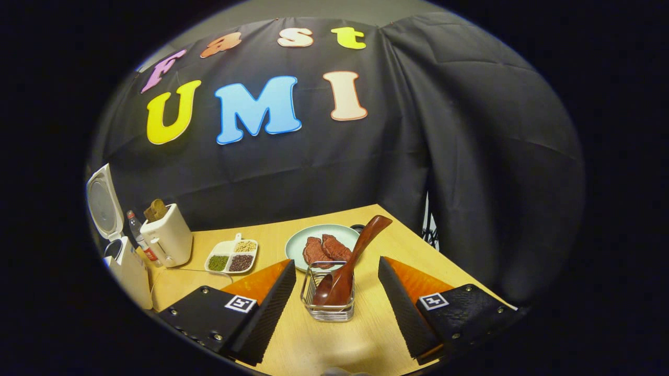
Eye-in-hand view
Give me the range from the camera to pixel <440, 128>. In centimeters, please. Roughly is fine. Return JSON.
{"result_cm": 58}
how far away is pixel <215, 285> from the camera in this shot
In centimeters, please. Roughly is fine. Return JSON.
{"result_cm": 25}
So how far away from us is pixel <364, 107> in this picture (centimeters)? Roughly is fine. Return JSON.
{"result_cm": 64}
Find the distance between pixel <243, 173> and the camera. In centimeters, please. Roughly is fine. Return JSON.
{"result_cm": 56}
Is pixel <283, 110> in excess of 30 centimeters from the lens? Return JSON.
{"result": true}
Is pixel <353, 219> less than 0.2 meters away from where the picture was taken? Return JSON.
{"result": false}
